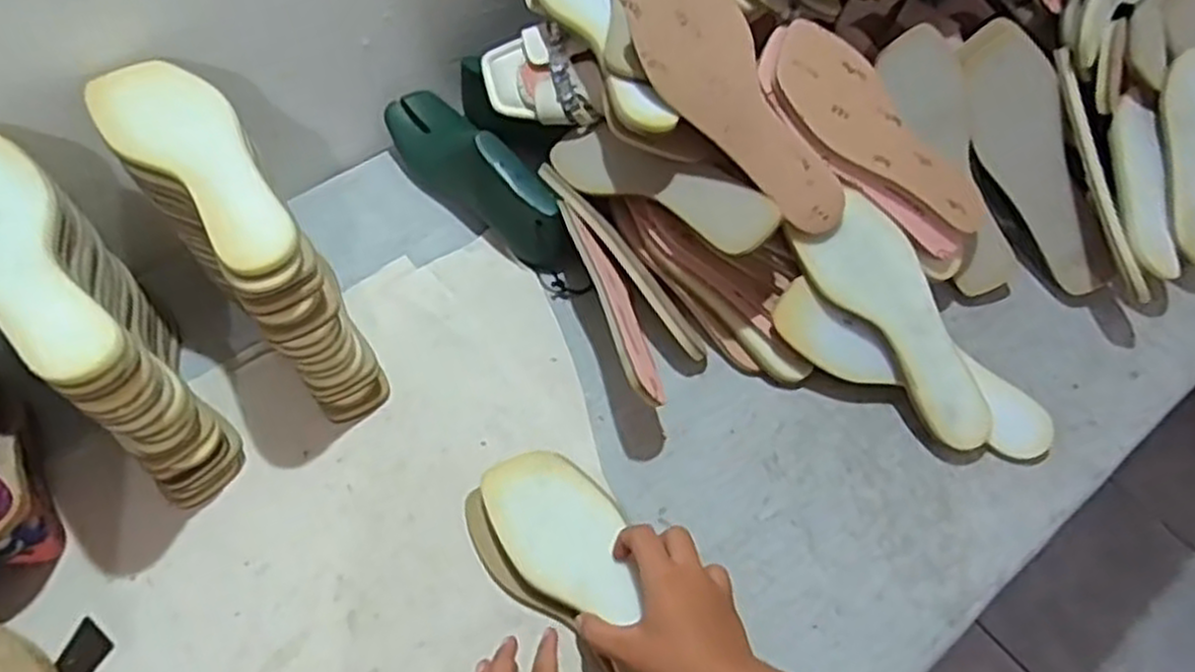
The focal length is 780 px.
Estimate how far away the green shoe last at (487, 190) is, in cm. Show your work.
Edge pixels: (385, 107), (567, 243)
Physical size ≈ 22.0 cm
Size in the image = sqrt((567 - 385)^2 + (243 - 107)^2) = 227 px
Depth = focal length * physical size / size in the image = 780 * 22.0 / 227 = 75.6 cm
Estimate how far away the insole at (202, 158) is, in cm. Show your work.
Edge pixels: (111, 71), (292, 255)
Physical size ≈ 18.4 cm
Size in the image = sqrt((292 - 111)^2 + (255 - 71)^2) = 258 px
Depth = focal length * physical size / size in the image = 780 * 18.4 / 258 = 55.6 cm
